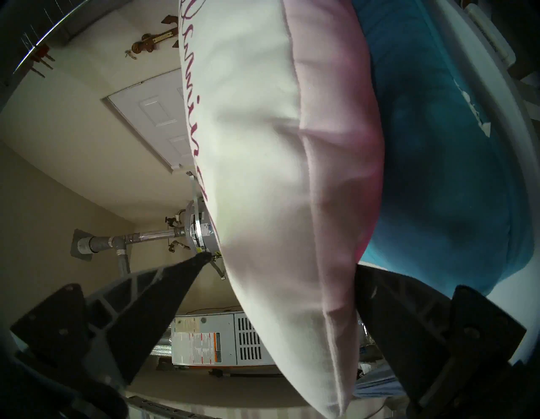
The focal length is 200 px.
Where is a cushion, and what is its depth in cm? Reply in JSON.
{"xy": [282, 112], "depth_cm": 8.3}
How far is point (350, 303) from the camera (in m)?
0.084
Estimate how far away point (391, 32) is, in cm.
11.2
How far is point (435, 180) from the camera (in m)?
0.100
